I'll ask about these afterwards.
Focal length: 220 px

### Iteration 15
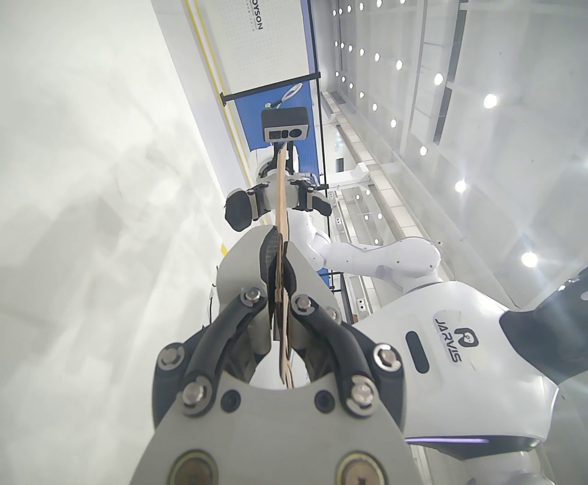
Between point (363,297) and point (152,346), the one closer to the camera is point (152,346).

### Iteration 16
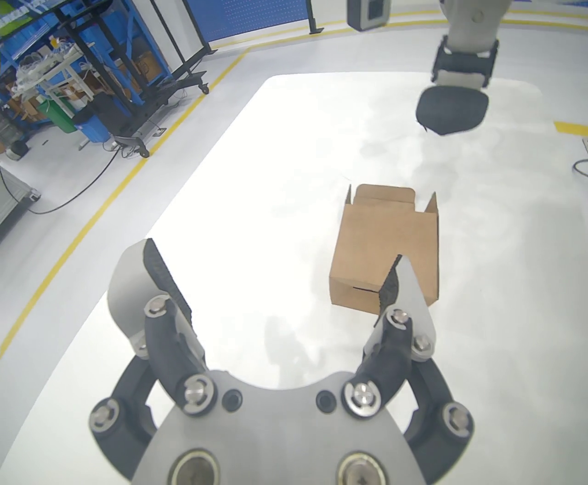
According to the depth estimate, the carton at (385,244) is 18 cm from the camera.
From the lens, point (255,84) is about 202 cm away.

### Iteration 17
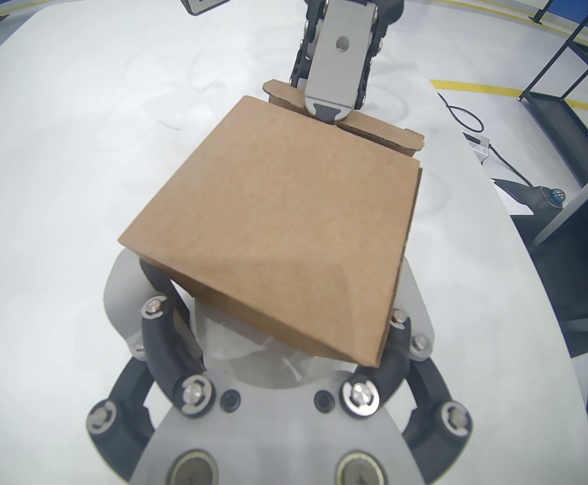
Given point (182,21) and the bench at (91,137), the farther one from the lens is point (182,21).
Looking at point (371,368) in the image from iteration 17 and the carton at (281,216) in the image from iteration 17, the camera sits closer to point (371,368) in the image from iteration 17.
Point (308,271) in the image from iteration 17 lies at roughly 8 cm from the camera.
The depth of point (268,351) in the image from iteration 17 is 12 cm.
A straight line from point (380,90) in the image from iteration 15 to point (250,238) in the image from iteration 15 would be 720 cm long.
